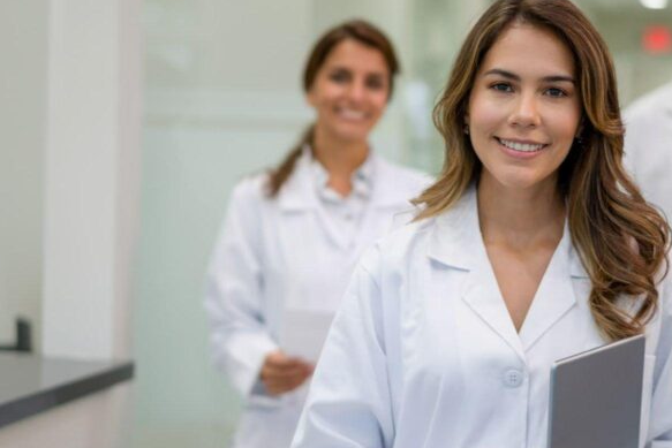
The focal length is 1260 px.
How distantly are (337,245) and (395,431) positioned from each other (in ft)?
4.02

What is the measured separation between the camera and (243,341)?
2899mm

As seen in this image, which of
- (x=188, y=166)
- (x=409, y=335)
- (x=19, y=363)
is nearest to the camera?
(x=409, y=335)

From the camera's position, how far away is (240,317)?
297cm

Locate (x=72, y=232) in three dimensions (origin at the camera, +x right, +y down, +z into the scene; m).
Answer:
(-0.60, 0.02, 2.90)

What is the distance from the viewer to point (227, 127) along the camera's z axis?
3.79m

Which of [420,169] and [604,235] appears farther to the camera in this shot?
[420,169]

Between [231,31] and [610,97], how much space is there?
218 centimetres

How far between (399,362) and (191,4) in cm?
222

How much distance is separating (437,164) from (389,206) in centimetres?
103

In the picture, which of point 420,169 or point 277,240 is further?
point 420,169

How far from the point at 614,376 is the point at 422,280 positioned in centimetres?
30

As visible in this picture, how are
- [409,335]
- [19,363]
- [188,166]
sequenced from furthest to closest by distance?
[188,166], [19,363], [409,335]

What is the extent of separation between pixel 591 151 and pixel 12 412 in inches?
46.8

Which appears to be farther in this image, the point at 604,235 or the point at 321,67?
the point at 321,67

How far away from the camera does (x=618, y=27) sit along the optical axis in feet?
12.1

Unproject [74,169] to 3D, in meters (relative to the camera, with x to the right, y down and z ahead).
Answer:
(-0.59, -0.12, 2.89)

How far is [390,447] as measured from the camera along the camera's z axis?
1767mm

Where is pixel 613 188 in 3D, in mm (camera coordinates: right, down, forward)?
(392, -50, 1773)

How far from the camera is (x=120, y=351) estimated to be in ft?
9.61

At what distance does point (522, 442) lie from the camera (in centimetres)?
165

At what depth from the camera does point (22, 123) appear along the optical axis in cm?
291

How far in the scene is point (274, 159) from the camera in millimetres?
3814
